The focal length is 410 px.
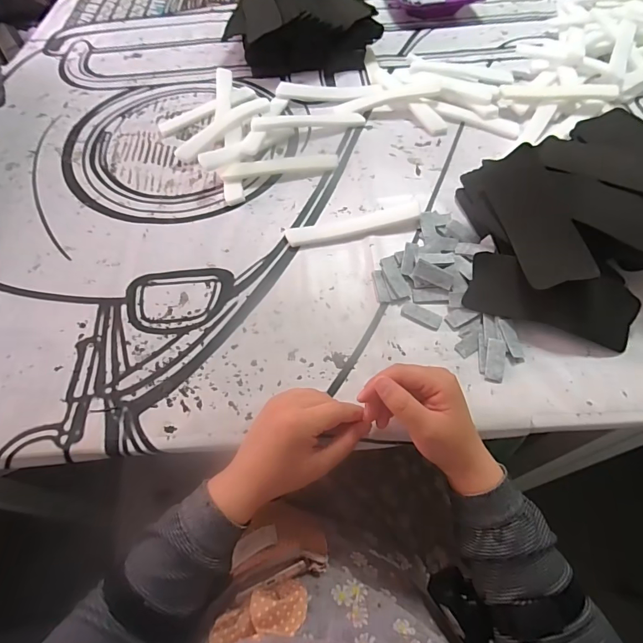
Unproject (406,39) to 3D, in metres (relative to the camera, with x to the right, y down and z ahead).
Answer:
(0.183, -0.606, 0.848)

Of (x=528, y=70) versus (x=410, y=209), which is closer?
(x=410, y=209)

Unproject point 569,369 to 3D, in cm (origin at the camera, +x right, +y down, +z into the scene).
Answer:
(27.5, 5.3, 45.3)

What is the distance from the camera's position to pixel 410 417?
0.341m

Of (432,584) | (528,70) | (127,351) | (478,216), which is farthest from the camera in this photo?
(528,70)

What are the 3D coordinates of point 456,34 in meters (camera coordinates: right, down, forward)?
(0.294, -0.624, 0.859)

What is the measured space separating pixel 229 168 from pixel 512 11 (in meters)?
0.806

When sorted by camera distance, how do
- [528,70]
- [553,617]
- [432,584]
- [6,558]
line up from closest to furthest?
1. [553,617]
2. [432,584]
3. [528,70]
4. [6,558]

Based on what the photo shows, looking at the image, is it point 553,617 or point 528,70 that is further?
point 528,70

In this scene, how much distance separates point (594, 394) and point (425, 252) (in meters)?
0.243

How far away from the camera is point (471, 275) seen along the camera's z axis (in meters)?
0.491

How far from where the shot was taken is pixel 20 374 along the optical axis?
0.470 meters

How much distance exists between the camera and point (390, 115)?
2.296 feet

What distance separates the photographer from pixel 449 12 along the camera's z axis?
898 millimetres

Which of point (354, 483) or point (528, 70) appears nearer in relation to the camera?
point (354, 483)

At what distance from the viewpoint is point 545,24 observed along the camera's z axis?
855 millimetres

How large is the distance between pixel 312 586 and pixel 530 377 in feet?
1.003

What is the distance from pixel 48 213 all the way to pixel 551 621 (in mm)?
753

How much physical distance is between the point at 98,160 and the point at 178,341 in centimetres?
37.9

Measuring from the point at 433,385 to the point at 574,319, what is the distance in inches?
9.16

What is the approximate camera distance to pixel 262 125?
25.58 inches

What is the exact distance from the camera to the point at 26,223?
0.580 m

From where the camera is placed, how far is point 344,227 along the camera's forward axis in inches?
22.41
